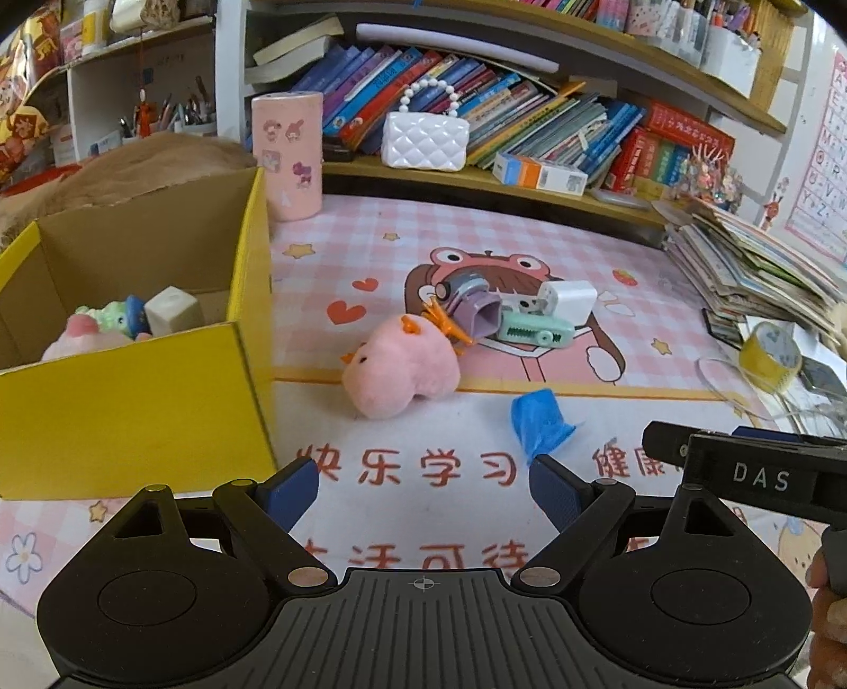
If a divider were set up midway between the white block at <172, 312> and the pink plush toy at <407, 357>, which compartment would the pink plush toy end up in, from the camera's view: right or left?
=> right
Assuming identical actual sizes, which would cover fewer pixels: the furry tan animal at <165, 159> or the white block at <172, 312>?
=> the furry tan animal
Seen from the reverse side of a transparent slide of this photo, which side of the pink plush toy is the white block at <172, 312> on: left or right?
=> right
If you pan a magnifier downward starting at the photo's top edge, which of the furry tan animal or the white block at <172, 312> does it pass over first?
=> the furry tan animal
